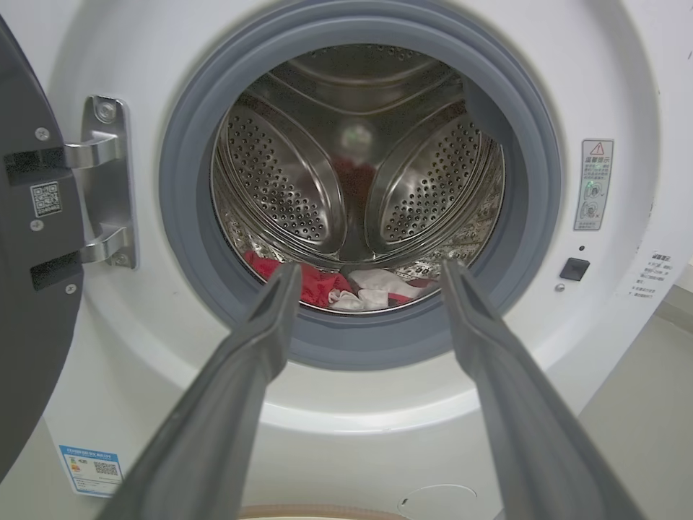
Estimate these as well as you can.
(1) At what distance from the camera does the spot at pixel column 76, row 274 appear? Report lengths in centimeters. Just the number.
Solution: 27.9
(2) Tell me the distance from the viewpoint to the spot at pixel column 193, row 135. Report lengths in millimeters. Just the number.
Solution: 279
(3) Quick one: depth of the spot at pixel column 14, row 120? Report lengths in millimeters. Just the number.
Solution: 208
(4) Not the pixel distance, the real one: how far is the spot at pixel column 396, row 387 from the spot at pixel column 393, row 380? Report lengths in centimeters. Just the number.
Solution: 1.1
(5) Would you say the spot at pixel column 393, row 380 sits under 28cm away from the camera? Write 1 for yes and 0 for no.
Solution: 0
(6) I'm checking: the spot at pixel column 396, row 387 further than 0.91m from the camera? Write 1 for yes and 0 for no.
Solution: 0
